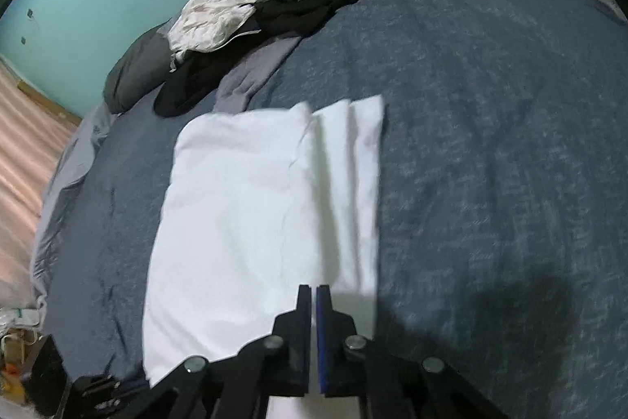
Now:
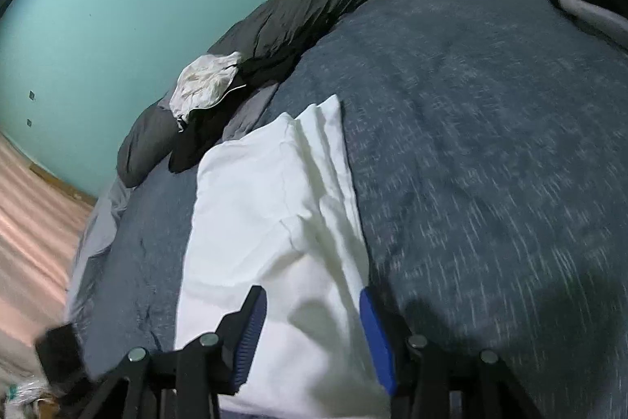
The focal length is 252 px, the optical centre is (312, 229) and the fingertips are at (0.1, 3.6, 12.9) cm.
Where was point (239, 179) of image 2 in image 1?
[226, 176]
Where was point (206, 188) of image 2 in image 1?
[183, 171]
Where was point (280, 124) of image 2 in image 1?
[293, 118]
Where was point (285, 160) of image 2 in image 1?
[293, 179]
